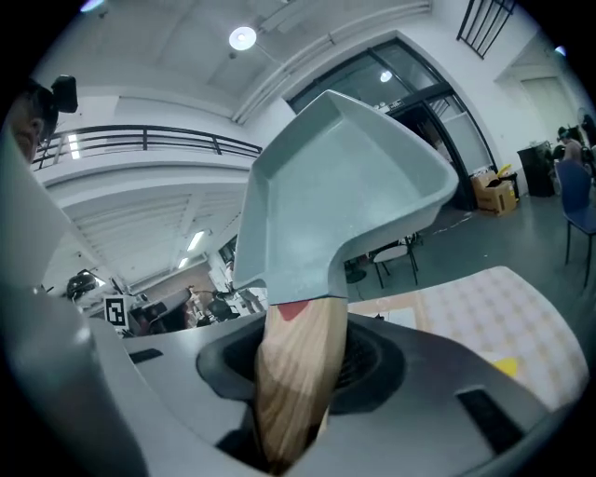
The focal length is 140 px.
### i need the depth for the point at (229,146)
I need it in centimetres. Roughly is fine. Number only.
252

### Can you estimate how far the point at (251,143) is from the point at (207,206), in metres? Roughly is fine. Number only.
2.21

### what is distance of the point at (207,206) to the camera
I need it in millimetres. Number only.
2766

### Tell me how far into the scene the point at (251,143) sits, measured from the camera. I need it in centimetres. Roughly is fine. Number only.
338

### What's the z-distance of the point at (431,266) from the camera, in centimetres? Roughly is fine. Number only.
159

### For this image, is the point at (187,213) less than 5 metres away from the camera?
Yes

